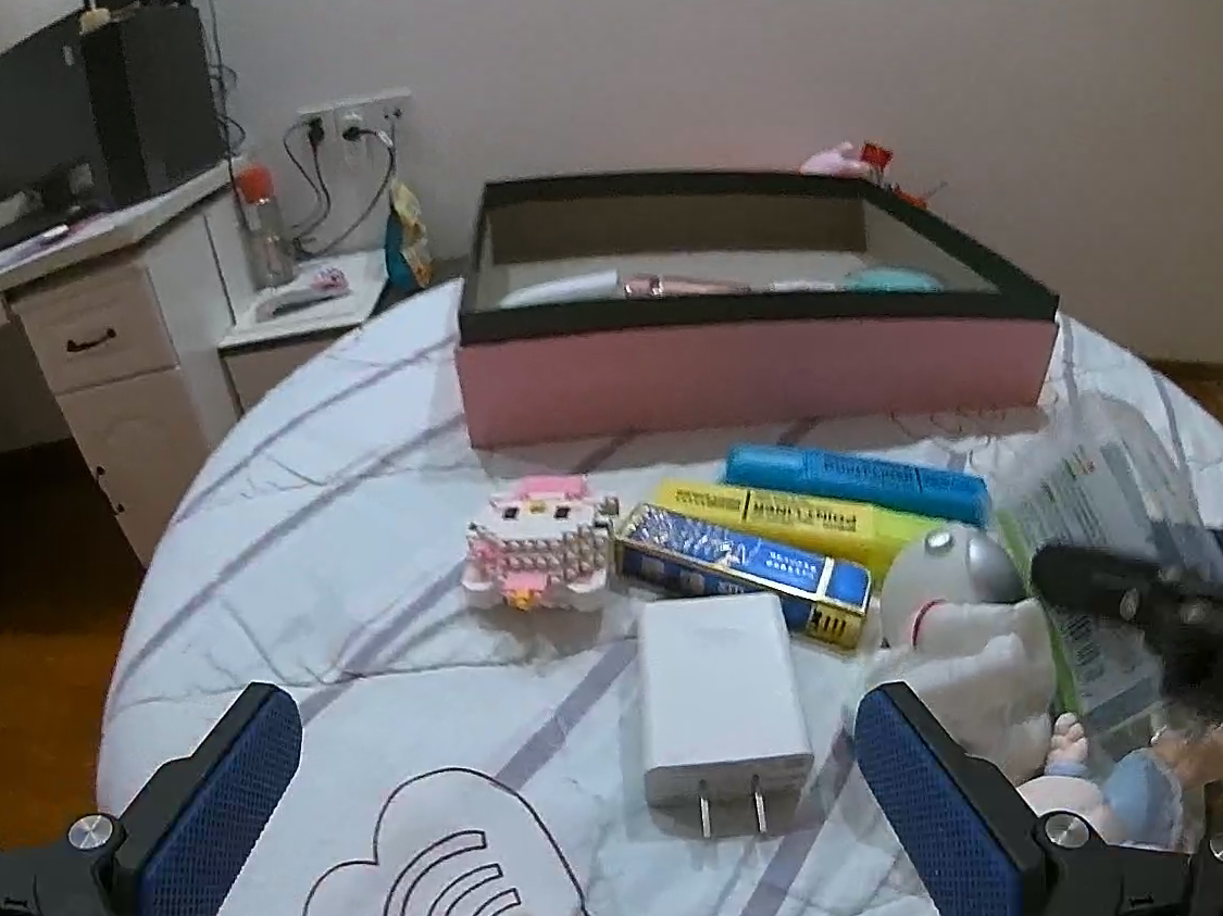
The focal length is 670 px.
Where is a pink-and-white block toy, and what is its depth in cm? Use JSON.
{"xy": [536, 541], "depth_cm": 19.1}
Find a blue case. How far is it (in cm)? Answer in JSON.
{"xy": [765, 468], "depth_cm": 22.9}
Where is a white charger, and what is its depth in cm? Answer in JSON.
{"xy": [724, 723], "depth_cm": 14.5}
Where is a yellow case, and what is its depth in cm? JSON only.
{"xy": [857, 531], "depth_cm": 20.1}
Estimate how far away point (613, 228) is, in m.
0.433
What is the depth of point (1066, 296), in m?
1.517
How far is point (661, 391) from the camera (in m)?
0.265
